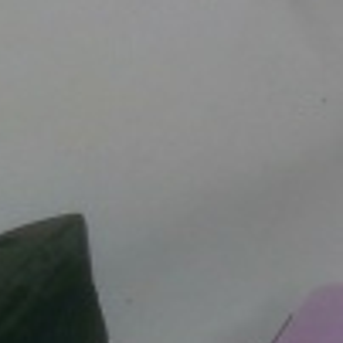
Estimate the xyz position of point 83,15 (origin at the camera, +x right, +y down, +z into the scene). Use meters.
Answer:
(-0.027, -0.051, 0.257)

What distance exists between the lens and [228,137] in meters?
0.213

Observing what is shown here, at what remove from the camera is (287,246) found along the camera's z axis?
7.32 inches

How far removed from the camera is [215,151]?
211mm

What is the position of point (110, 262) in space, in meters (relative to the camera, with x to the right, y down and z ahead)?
(-0.014, 0.023, 0.189)

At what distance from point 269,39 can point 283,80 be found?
0.066ft

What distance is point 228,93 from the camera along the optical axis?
0.226 metres

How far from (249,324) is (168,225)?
0.120 ft

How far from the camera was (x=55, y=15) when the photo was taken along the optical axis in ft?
0.847

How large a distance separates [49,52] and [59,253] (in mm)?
165

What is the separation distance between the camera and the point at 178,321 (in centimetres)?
17.5

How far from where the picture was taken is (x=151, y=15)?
254 mm

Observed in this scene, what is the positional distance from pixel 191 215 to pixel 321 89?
0.197 ft

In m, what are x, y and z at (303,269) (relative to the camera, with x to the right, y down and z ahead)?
(0.033, 0.024, 0.180)

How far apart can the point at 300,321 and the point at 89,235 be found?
0.076m

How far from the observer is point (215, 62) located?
236 mm

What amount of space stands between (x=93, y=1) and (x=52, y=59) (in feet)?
0.101

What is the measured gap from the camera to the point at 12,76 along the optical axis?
24.0cm
